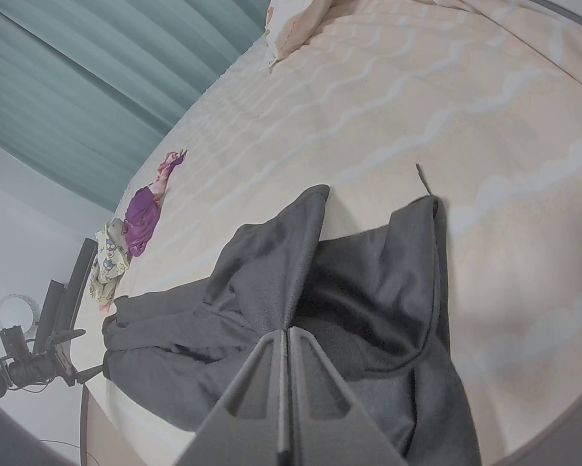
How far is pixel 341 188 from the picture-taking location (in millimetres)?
184

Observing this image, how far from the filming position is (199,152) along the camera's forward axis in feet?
1.636

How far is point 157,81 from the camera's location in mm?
1197

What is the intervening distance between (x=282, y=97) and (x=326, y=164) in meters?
0.208

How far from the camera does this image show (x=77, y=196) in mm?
1968

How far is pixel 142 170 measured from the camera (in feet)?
4.280

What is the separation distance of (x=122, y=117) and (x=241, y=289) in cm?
196.0

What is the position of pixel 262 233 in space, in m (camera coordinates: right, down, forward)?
(-0.024, 0.001, 0.189)

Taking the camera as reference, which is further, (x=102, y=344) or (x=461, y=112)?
(x=102, y=344)

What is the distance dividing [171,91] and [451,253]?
1.814 metres

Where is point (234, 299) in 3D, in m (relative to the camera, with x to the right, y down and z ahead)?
(-0.047, 0.056, 0.178)

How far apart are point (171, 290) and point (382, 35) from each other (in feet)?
1.548

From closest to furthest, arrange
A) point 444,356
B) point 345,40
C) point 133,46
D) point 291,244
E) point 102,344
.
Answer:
point 444,356
point 291,244
point 345,40
point 102,344
point 133,46

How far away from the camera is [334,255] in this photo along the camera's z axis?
0.148m

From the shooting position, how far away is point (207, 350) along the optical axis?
185 millimetres

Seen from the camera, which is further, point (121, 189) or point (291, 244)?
point (121, 189)

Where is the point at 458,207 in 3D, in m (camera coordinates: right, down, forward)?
(0.103, -0.014, 0.117)

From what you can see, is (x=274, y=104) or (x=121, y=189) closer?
(x=274, y=104)

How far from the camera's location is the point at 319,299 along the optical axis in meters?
0.138

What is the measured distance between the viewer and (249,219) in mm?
249

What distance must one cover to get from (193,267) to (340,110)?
27.4cm

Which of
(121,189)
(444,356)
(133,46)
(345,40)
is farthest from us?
(121,189)

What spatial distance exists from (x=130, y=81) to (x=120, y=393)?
5.995 feet
